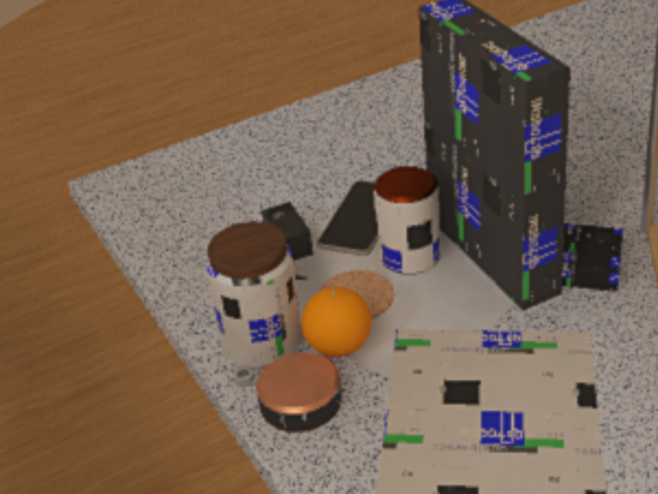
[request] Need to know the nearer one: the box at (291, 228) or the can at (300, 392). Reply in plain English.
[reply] Of the can at (300, 392) and the box at (291, 228), the one nearer the lens is the can.
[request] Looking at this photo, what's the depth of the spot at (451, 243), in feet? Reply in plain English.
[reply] The camera sees the spot at (451, 243) at a depth of 4.2ft.
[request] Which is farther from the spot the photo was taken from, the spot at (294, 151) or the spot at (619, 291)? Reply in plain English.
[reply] Comparing how far the spot at (294, 151) and the spot at (619, 291) are from the camera, the farther is the spot at (294, 151).
